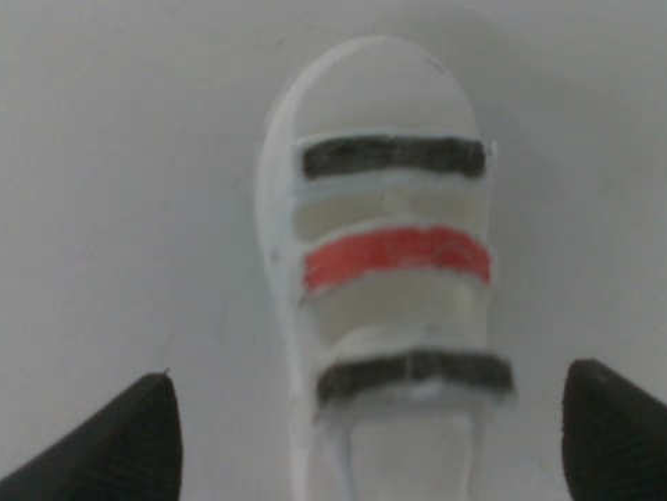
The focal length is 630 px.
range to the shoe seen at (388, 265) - 13.7 cm
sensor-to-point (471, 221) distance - 15.0 cm
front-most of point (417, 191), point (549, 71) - Point (417, 191)
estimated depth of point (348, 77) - 15.8 cm
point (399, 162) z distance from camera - 14.4 cm
